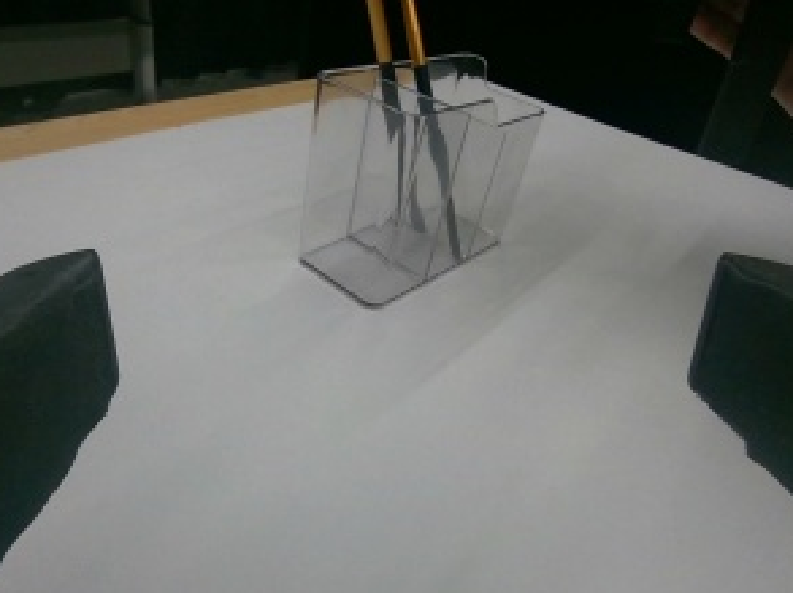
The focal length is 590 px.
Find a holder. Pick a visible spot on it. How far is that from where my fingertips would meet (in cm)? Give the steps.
Where the fingertips would meet: pixel (388, 270), depth ≈ 10.8 cm
Holder: pixel (420, 155), depth ≈ 25.9 cm
Forward = object depth - fingertip depth = 25.9 - 10.8 = 15.1 cm
Right of the fingertips ≈ 2.1 cm
Down from the fingertips ≈ -5.7 cm
Straight-line distance = √(forward² + right² + down²) = √(15.1² + 2.1² + (-5.7)²) = 16.3 cm
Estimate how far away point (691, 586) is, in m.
0.200
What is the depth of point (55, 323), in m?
0.071
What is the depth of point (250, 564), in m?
0.184
